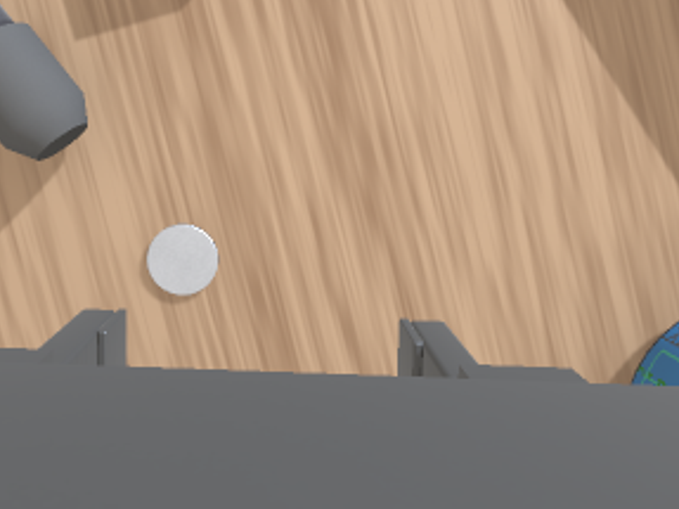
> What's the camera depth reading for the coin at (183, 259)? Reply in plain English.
Roughly 16.2 cm from the viewpoint.
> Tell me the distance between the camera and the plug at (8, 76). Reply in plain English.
The plug at (8, 76) sits about 12.8 cm away.
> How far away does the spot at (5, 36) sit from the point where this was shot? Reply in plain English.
That's 12.9 cm.
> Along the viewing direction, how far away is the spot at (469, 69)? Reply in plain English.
The depth is 16.1 cm.
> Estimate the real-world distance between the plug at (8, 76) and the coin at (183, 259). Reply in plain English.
Roughly 6.4 cm.
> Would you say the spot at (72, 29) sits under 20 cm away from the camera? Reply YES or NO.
YES
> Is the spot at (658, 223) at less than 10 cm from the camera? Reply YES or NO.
NO
